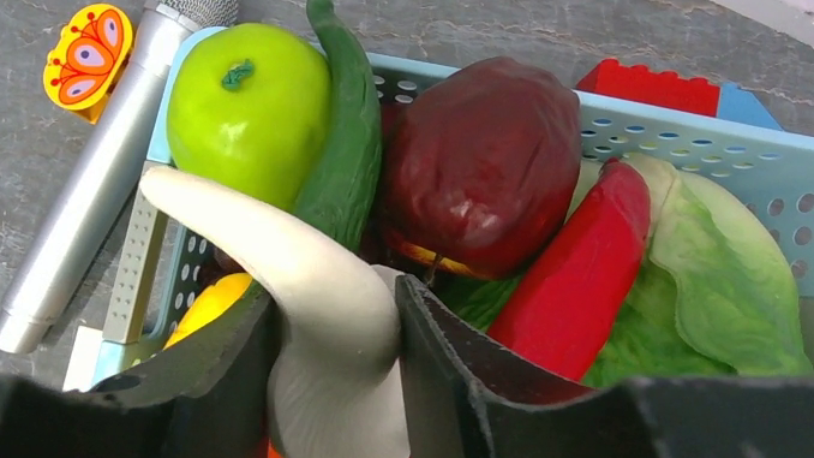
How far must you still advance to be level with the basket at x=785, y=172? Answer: 3.2 inches more.
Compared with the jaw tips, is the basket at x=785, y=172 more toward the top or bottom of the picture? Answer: The basket at x=785, y=172 is nearer the top of the picture than the jaw tips.
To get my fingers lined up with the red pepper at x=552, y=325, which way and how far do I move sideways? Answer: Approximately 2.6 inches to the right.
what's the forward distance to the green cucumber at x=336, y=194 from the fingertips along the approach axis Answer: 1.3 inches along the approach axis.
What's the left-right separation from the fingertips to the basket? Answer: Approximately 7.8 inches to the right.
